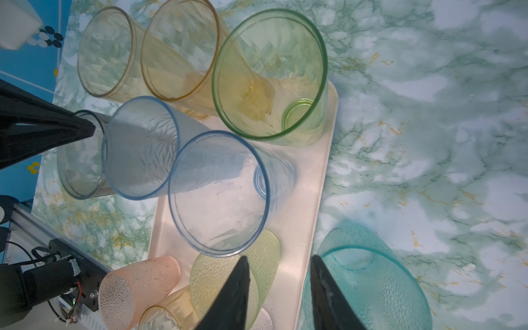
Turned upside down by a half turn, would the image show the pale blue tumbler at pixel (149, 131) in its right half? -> yes
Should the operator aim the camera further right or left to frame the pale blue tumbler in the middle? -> left
